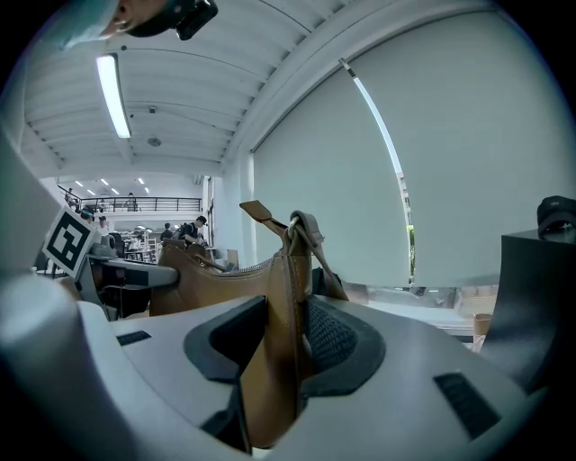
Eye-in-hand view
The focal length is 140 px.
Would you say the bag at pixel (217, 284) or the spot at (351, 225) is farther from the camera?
The spot at (351, 225) is farther.
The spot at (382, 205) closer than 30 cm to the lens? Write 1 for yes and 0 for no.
0
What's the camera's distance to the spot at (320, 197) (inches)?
The depth is 42 in.
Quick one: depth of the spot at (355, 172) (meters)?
That's 0.83 m.
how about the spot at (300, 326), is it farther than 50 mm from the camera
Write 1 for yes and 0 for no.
1
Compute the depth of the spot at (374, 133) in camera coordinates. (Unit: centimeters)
Estimated at 69 cm.
